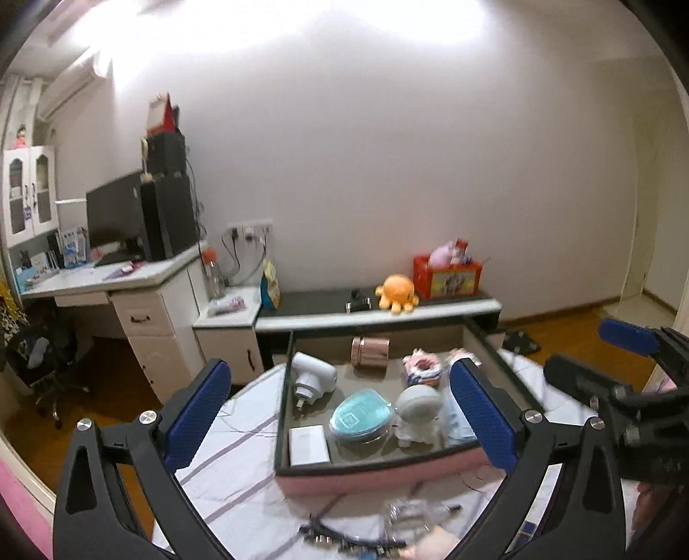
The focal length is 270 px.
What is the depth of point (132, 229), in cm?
106.4
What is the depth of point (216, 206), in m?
1.23
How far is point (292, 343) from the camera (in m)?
0.36
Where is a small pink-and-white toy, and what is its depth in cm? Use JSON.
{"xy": [424, 371], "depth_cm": 32.5}
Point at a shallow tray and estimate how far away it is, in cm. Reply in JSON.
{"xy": [370, 474], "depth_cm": 18.3}
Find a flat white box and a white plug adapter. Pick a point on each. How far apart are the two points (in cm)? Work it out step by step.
Flat white box: at (308, 445), depth ≈ 23.3 cm
White plug adapter: at (312, 379), depth ≈ 30.8 cm
Offset in the image plane ≈ 4.7 cm
Depth offset = 30.8 - 23.3 = 7.5 cm
Distance = √(offset in the image plane² + depth offset²) = √(4.7² + 7.5²) = 8.9 cm
